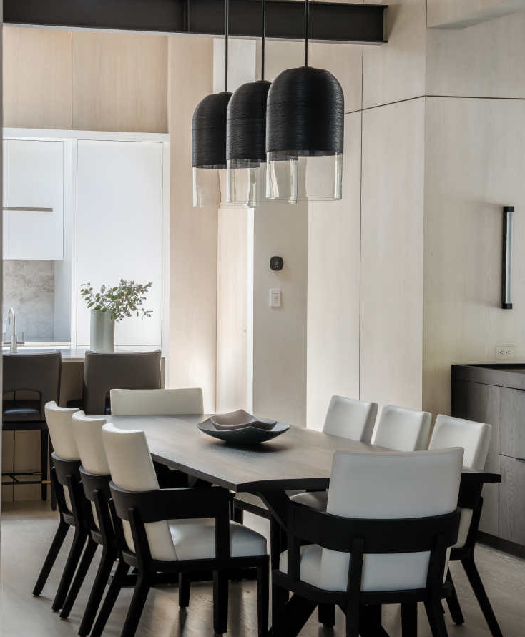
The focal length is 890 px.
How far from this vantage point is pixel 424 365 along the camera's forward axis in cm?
517

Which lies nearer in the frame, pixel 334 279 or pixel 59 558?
pixel 59 558

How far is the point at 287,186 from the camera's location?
3.37 m

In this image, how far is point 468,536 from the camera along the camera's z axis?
11.1ft

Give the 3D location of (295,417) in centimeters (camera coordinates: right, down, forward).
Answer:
(27, 81, 726)

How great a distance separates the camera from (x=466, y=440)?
11.5ft

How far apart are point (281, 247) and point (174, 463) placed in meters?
4.02

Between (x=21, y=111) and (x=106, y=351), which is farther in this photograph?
(x=21, y=111)

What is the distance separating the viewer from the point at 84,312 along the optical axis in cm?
804

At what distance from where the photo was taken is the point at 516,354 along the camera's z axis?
5.29 m

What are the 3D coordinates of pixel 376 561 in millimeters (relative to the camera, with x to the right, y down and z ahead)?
(351, 748, 2735)

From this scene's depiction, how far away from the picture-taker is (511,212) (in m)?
5.19

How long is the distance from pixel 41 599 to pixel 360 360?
8.75ft

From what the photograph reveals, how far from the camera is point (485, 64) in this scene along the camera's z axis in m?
5.14

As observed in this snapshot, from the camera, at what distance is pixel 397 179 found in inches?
212

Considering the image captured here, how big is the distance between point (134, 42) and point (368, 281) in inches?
153

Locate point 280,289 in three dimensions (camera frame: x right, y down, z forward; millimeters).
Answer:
(139, -228, 7138)

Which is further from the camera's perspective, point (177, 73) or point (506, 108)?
point (177, 73)

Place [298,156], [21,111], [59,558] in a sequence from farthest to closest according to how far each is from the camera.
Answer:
1. [21,111]
2. [59,558]
3. [298,156]

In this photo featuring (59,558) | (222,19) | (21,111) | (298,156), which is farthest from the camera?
(21,111)

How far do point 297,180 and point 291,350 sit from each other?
3.94 meters

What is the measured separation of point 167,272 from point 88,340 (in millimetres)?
947

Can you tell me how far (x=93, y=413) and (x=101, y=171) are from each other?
3.02 meters
